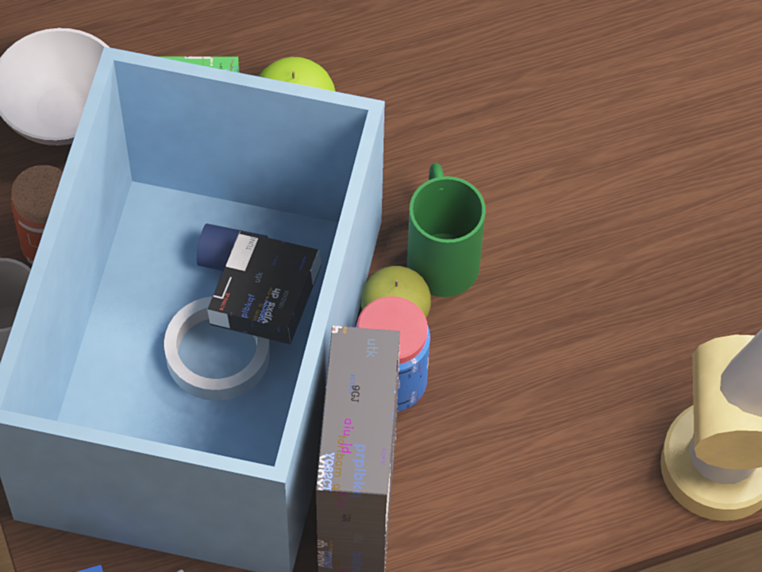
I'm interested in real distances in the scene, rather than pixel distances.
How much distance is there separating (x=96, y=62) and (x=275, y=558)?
567 millimetres

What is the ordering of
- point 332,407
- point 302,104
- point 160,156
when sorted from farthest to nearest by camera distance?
point 160,156, point 302,104, point 332,407

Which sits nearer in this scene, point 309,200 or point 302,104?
point 302,104

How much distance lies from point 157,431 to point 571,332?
1.325 feet

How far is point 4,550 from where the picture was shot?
10.229ft

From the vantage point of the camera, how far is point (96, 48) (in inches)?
95.65

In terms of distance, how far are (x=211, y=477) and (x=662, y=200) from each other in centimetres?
60.3

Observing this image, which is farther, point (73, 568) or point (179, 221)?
point (179, 221)

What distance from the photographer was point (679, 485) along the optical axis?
222.5cm

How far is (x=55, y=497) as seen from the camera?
2.163 meters

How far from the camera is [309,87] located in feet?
7.210

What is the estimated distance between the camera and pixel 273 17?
249.6 cm

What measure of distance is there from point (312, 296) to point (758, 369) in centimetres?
48.6

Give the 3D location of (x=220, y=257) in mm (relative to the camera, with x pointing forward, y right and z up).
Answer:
(2324, -153, 28)

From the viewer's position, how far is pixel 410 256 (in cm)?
232.2

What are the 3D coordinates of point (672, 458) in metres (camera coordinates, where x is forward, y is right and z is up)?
(2.234, 0.267, -0.158)

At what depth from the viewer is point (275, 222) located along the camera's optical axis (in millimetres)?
2381
